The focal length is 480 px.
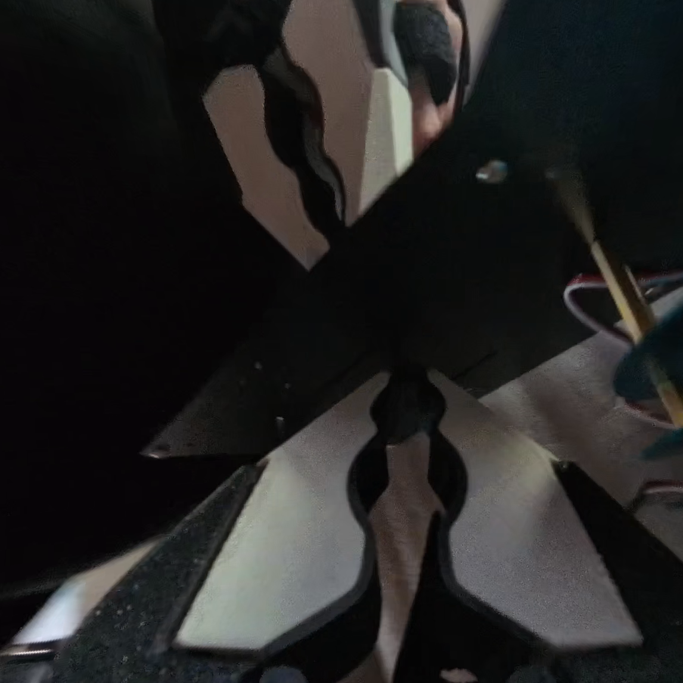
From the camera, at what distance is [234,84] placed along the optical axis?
17.5 cm

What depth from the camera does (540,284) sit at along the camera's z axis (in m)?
0.132

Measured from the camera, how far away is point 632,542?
0.221ft

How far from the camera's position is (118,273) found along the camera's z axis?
0.247 metres

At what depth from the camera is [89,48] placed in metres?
0.228

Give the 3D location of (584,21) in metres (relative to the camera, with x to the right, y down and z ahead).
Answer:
(0.035, -0.045, 0.072)

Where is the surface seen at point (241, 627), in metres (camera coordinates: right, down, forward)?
(-0.013, 0.039, 0.063)

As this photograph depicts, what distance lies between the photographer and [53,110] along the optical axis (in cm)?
21.9

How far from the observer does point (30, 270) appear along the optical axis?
0.224 metres

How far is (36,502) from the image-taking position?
243mm

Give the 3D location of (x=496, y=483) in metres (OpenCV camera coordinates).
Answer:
(0.029, 0.027, 0.083)

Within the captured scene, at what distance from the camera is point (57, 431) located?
0.800 feet

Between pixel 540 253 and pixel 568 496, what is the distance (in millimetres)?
65
